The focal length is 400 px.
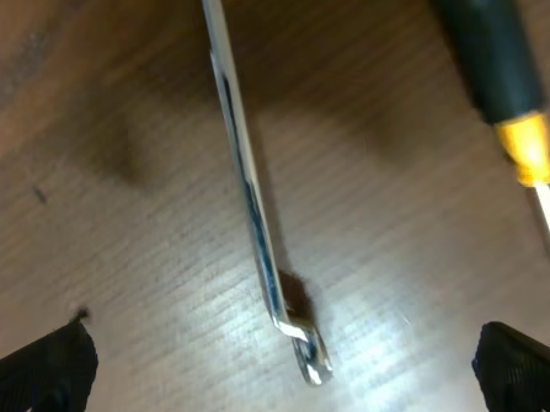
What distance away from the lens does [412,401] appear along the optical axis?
159 millimetres

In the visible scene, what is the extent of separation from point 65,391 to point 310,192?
0.287ft

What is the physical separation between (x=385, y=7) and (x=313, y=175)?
0.180ft

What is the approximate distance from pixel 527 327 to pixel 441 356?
0.112ft

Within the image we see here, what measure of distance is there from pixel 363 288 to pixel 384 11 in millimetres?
92

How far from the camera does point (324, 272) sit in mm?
143

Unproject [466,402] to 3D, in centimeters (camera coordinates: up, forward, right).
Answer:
(-8.0, 15.9, 7.8)

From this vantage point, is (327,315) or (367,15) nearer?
(367,15)

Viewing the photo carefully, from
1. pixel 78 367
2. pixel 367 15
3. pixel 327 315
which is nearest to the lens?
pixel 78 367

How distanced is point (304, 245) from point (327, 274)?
0.014 metres

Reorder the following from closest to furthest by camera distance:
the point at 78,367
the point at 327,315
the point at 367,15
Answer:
the point at 78,367 < the point at 367,15 < the point at 327,315

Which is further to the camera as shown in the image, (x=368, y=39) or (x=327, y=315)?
(x=327, y=315)

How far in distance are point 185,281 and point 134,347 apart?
0.117 feet

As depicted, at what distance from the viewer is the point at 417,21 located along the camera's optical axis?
11.9 cm

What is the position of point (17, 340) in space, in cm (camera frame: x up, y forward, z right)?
(-5.1, 15.2, -9.8)

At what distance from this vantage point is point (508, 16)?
104mm

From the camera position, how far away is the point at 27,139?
13.0cm

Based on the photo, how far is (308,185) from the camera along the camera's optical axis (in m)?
0.134

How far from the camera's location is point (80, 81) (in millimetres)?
125

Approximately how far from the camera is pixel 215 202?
0.136 m

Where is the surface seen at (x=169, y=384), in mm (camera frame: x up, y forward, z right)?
(-71, 158, -42)

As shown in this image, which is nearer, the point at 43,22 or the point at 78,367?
the point at 78,367

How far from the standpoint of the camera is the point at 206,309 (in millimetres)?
148
